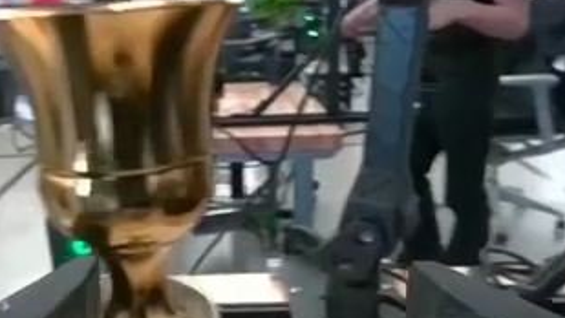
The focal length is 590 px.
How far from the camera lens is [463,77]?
1.909 metres

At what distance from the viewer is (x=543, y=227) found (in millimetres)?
3081

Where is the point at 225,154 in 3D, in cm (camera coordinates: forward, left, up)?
(158.8, 15.7, 1.1)

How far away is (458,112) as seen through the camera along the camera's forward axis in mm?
1947

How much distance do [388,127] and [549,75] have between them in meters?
2.525

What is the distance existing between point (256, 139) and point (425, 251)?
0.922 metres

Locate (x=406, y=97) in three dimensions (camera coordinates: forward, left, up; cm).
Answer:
(54.6, -10.7, 5.3)

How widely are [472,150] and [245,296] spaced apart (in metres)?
1.442

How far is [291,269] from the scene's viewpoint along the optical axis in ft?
2.469

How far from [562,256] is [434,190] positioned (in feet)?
5.096

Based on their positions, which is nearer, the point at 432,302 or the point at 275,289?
the point at 432,302

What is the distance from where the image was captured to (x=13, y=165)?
4262 mm

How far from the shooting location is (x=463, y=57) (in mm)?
1887

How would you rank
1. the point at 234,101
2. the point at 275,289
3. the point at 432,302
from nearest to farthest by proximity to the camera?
the point at 432,302 → the point at 275,289 → the point at 234,101

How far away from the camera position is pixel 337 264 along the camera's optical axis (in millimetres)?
594

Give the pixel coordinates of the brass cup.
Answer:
(114, 99)

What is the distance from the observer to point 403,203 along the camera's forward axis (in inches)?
22.68

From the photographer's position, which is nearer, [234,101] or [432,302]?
[432,302]
